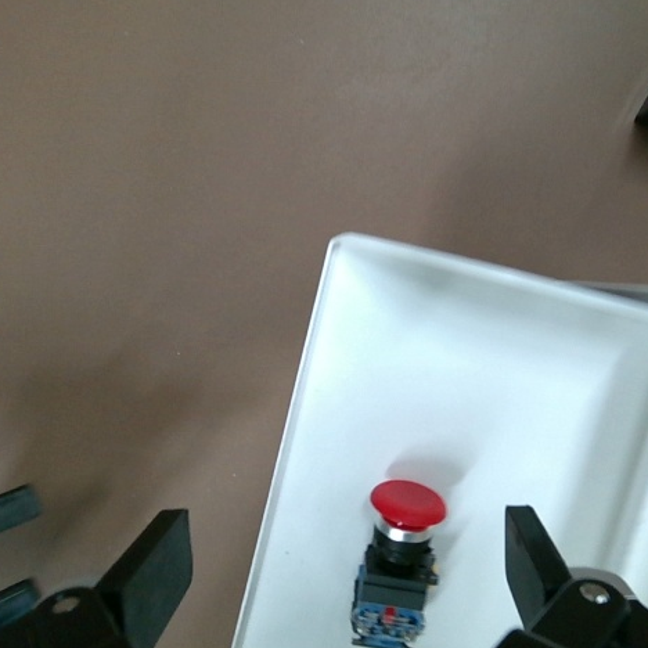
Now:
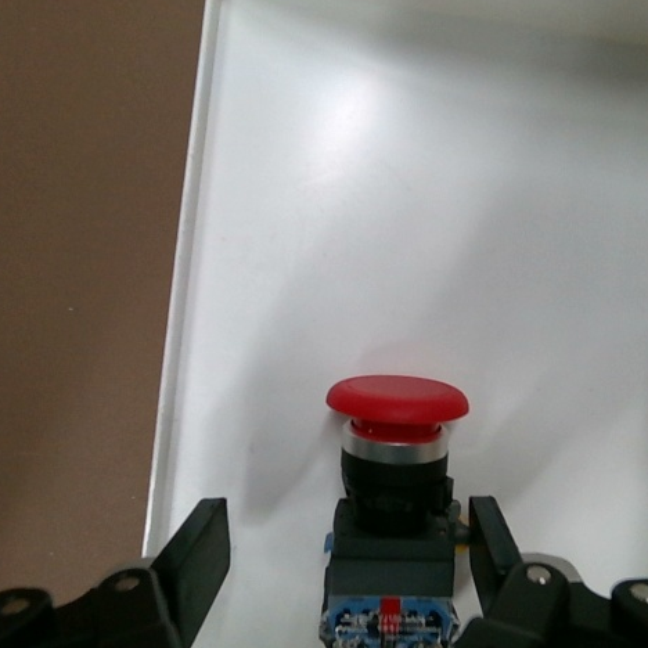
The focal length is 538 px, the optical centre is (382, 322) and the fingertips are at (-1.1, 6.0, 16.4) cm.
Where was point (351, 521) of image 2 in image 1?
[374, 562]
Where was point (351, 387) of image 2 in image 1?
[383, 494]
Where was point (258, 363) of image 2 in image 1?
[329, 465]
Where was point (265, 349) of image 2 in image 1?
[334, 458]
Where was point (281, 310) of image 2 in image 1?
[347, 438]
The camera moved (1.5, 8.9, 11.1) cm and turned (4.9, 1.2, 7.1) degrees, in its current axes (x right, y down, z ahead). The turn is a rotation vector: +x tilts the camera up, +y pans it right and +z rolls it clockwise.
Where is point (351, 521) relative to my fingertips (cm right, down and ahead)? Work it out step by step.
Match in image 1: (374, 562)
Lens distortion: small
Without the rotation = (374, 562) rotated by (-4.9, -1.2, -7.1) degrees = (396, 619)
Parallax in y = 619 - 521 = 98 px
Pixels from centre = 619 - 322 = 297 px
Depth = (focal length * move down - pixels from centre * move ahead) / parallax = (538 * 8.9 - 297 * 11.1) / 98 = (4788.2 - 3296.7) / 98 = 1491.5 / 98 = 15.2 cm
Right of the camera = (x - centre x) * depth / focal length = (351 - 382) * 15.2 / 538 = -0.9 cm
Down from the camera = (y - centre y) * depth / focal length = (521 - 322) * 15.2 / 538 = 5.6 cm
From the fingertips = (right, down, depth) - fingertips = (-0.9, 5.6, 15.2) - (-1.1, 6.0, 16.4) = (0.2, -0.4, -1.2) cm
Between the fingers? yes
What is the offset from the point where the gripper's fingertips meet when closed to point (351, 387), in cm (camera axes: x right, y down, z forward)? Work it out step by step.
Match in image 1: (383, 494)
Lens distortion: small
Without the rotation = (383, 494) rotated by (-4.9, -1.2, -7.1) degrees = (396, 545)
Parallax in y = 545 - 387 = 158 px
Pixels from centre = 545 - 322 = 223 px
Depth = (focal length * move down - pixels from centre * move ahead) / parallax = (538 * 8.9 - 223 * 11.1) / 158 = (4788.2 - 2475.3) / 158 = 2312.9 / 158 = 14.6 cm
Right of the camera = (x - centre x) * depth / focal length = (351 - 382) * 14.6 / 538 = -0.8 cm
Down from the camera = (y - centre y) * depth / focal length = (387 - 322) * 14.6 / 538 = 1.8 cm
From the fingertips = (right, down, depth) - fingertips = (-0.8, 1.8, 14.6) - (-1.1, 6.0, 16.4) = (0.3, -4.2, -1.8) cm
Between the fingers? no
